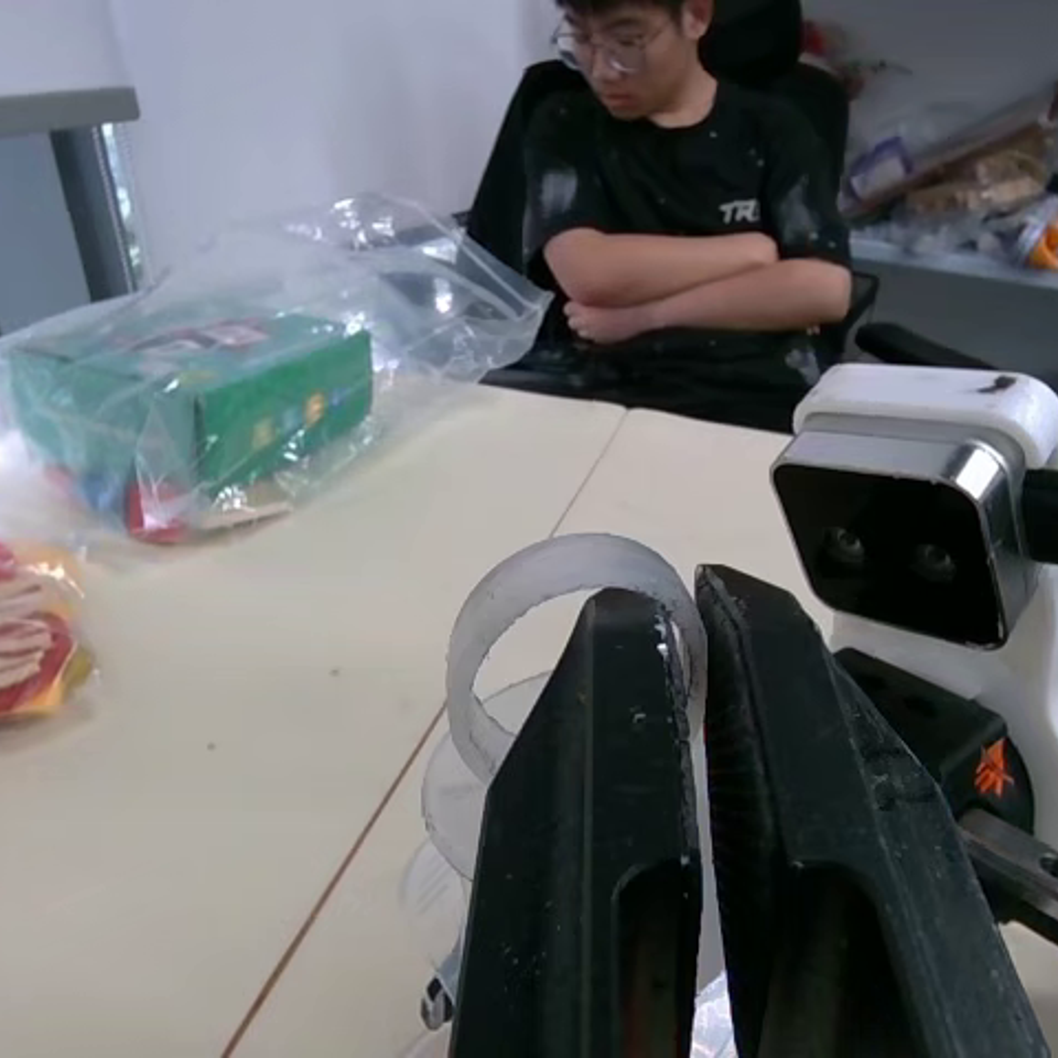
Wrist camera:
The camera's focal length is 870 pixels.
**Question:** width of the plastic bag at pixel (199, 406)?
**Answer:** Just about 6.9 in.

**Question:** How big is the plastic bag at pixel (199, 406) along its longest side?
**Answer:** I'd say 12.9 in.

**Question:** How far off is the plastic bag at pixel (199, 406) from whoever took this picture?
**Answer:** 17.4 in.

